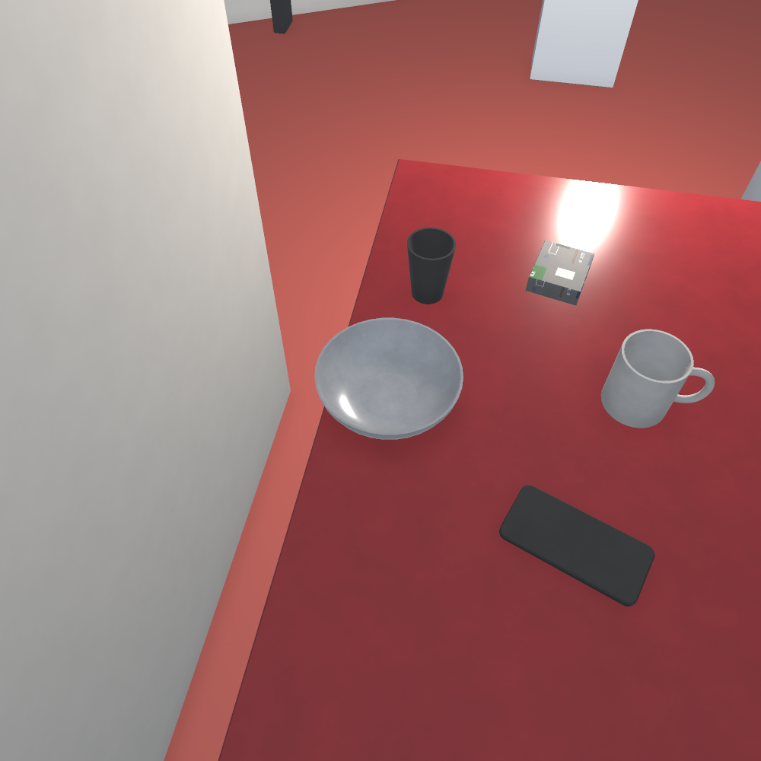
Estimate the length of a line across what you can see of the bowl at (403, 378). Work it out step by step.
True size ≈ 18.2 cm
Edges: (315, 378), (463, 378)
Apparent size = 463 - 315 = 148 px
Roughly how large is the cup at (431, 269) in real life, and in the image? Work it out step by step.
True size ≈ 10.5 cm
Edges: (431, 227), (431, 304)
Apparent size = 304 - 227 = 77 px
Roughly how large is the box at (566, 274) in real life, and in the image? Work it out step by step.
True size ≈ 7.5 cm
Edges: (534, 264), (585, 280)
Apparent size = √((585 - 534)² + (280 - 264)²) = 53 px
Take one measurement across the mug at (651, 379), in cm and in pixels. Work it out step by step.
True size ≈ 11.9 cm
Edges: (611, 415), (687, 347)
Apparent size = √((687 - 611)² + (415 - 347)²) = 102 px
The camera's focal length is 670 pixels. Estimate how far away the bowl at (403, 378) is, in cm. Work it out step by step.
Distance from the camera = focal length · true size / apparent size = 670 · 18.2 / 148 = 82.4 cm
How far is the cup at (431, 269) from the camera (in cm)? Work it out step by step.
Distance from the camera = focal length · true size / apparent size = 670 · 10.5 / 77 = 91.4 cm
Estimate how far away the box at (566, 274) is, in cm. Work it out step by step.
Distance from the camera = focal length · true size / apparent size = 670 · 7.5 / 53 = 94.8 cm
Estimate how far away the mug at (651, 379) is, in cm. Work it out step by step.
Distance from the camera = focal length · true size / apparent size = 670 · 11.9 / 102 = 78.2 cm
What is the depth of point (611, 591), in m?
0.700
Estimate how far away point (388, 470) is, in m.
0.796
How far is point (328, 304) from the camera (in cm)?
202.0
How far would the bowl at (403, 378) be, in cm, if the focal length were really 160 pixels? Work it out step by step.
Distance from the camera = focal length · true size / apparent size = 160 · 18.2 / 148 = 19.7 cm
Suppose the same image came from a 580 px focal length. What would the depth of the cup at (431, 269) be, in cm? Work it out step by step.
Distance from the camera = focal length · true size / apparent size = 580 · 10.5 / 77 = 79.1 cm
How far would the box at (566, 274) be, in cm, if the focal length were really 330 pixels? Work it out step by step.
Distance from the camera = focal length · true size / apparent size = 330 · 7.5 / 53 = 46.7 cm
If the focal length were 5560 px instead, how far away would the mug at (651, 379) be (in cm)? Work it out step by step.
Distance from the camera = focal length · true size / apparent size = 5560 · 11.9 / 102 = 648.7 cm
